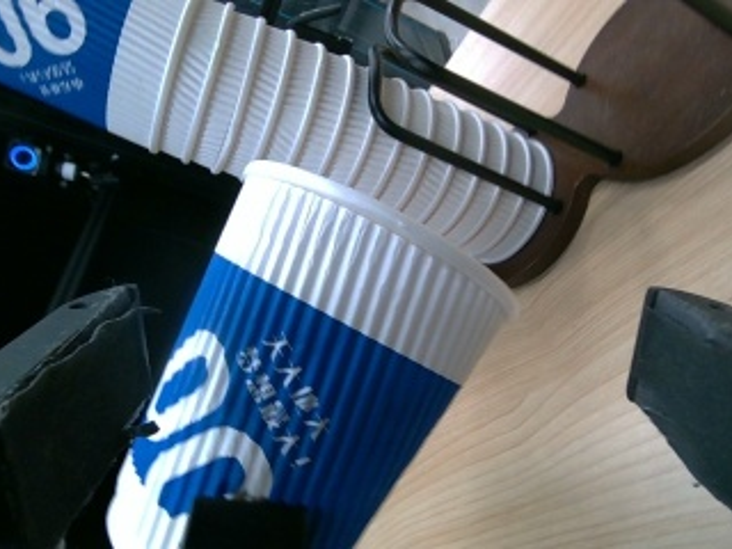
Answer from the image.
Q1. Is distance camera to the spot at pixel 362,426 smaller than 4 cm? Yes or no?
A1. no

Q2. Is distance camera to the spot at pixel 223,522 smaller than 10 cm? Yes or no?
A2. yes

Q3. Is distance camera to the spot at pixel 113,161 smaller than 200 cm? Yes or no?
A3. yes

